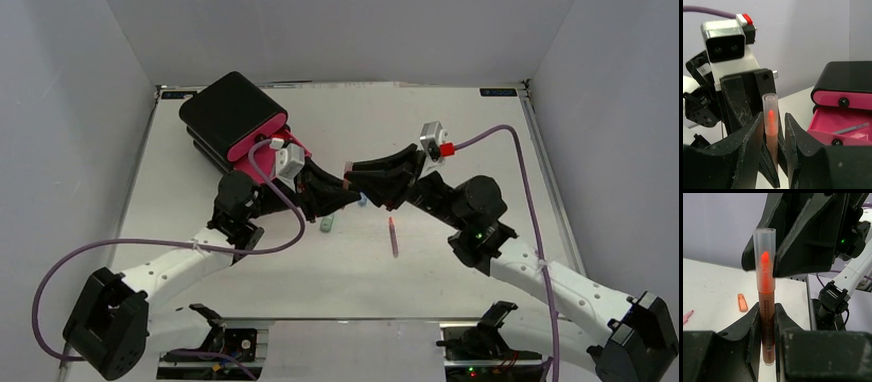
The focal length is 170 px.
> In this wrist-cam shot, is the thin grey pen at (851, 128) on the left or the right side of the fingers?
Right.
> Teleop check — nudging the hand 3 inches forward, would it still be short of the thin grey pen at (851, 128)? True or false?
True.
